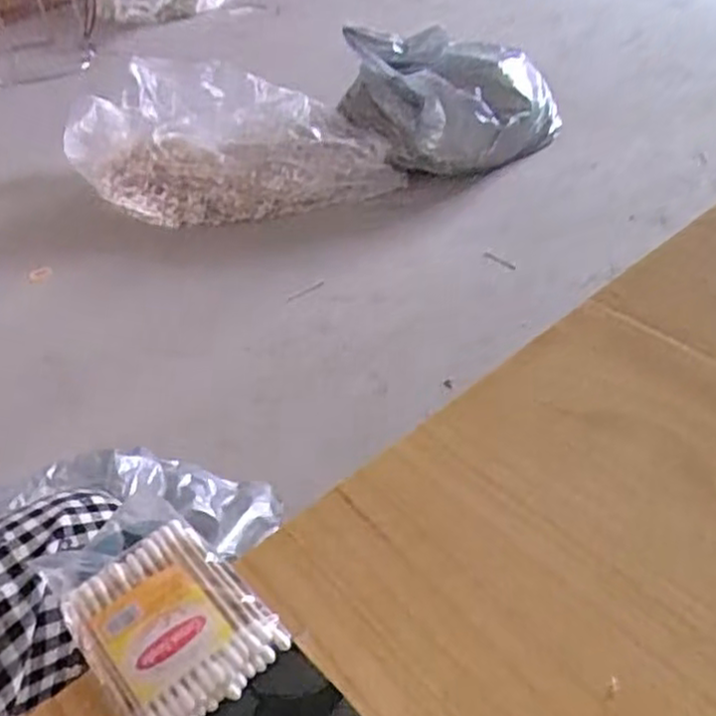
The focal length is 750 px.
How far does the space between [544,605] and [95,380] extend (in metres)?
1.087

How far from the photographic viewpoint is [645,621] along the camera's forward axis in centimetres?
28.9

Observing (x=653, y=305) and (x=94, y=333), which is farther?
(x=94, y=333)

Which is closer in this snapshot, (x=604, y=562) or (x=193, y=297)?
(x=604, y=562)

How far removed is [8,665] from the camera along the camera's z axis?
357 mm

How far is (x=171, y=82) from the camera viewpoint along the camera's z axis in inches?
51.53

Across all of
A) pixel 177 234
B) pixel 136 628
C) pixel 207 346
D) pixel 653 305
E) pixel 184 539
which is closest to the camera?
pixel 136 628

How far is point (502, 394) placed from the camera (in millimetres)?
381

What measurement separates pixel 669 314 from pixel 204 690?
31.1 centimetres

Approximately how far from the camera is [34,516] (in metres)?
0.417

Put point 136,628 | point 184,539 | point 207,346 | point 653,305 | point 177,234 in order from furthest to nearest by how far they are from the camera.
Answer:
point 177,234 → point 207,346 → point 653,305 → point 184,539 → point 136,628

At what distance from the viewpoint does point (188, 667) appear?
0.896 feet

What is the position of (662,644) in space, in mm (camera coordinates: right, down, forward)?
(115, 108, 282)

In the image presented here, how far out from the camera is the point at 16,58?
1909mm

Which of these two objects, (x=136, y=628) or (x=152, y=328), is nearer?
(x=136, y=628)

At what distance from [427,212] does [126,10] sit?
1.153 m

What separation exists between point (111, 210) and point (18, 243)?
0.898ft

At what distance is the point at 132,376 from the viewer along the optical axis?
4.076 ft

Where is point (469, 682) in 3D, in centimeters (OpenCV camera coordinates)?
(4.1, 12.0, 27.6)

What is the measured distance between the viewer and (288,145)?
4.384ft

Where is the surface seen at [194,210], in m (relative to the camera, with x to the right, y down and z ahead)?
(-0.296, -0.267, 1.353)

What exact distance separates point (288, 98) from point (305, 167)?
0.394 ft

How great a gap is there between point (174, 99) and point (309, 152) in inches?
10.17
